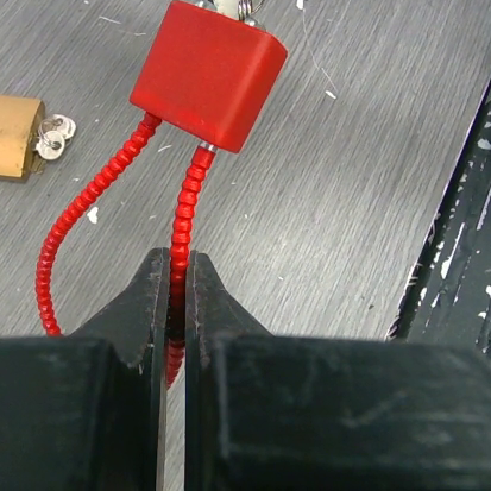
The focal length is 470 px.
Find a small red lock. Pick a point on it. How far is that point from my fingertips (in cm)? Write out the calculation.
Where the fingertips would meet: at (173, 261), depth: about 14.9 cm
Small red lock: at (211, 69), depth: about 11.7 cm
Ahead = object depth - fingertip depth = 11.7 - 14.9 = -3.2 cm
Right of the fingertips: about 1.0 cm
Down from the fingertips: about -5.2 cm
Distance = sqrt(ahead^2 + right^2 + down^2) = sqrt((-3.2)^2 + 1.0^2 + (-5.2)^2) = 6.2 cm
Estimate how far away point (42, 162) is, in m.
0.305
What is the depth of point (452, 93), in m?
0.331
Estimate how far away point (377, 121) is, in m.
0.322
